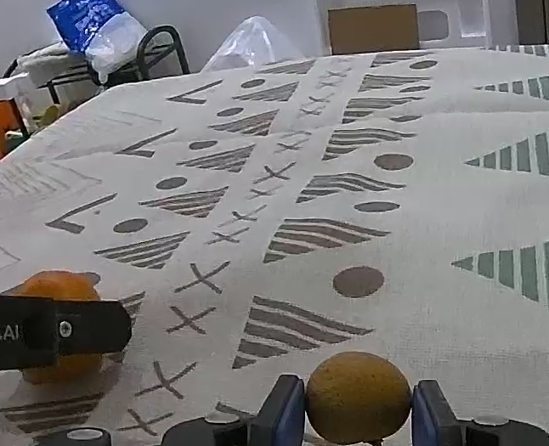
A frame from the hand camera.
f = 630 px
Input: From where this photo was taken, how far away is the surface at (183, 309)?
Output: 25 cm
Input: Distance of the surface at (206, 395) from the lens?
Output: 21 cm
Input: i need the depth for the surface at (25, 265)
Output: 31 cm
Input: What's the extra depth of the surface at (402, 267) beyond the surface at (460, 346)?
Output: 4 cm
Input: I'd like to know the distance between the surface at (206, 395) and the surface at (460, 346).
Output: 9 cm
Input: Can you tell how far the surface at (489, 75) is from the camera?
Output: 38 cm
